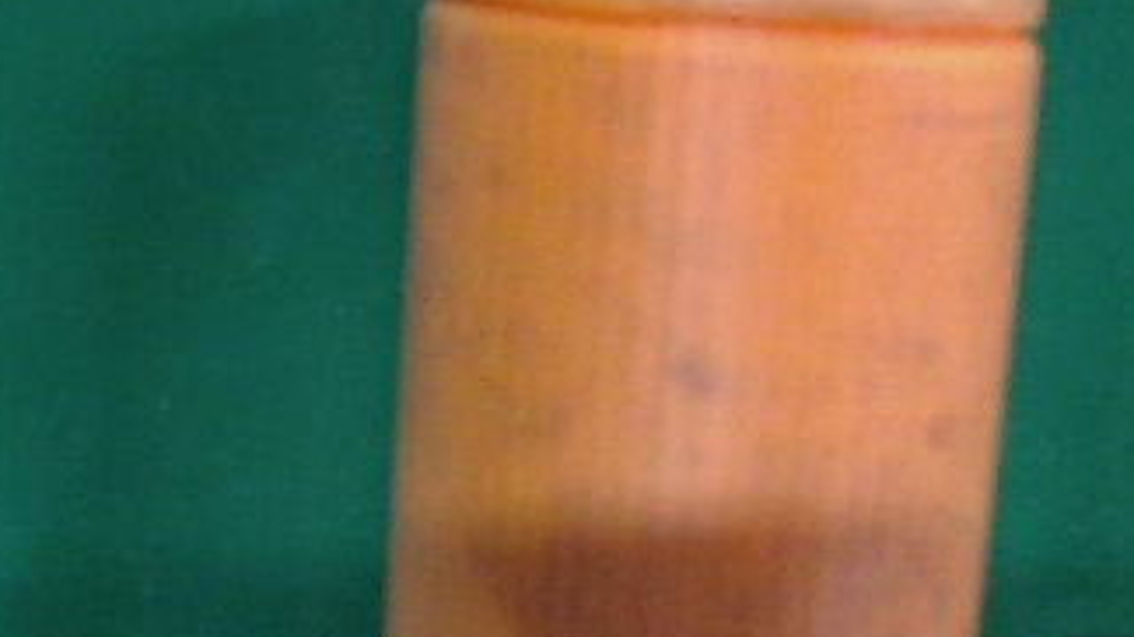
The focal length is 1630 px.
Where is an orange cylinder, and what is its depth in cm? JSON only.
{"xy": [715, 208], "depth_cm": 12.0}
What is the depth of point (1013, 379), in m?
0.149
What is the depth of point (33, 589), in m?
0.140
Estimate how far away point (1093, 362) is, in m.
0.149
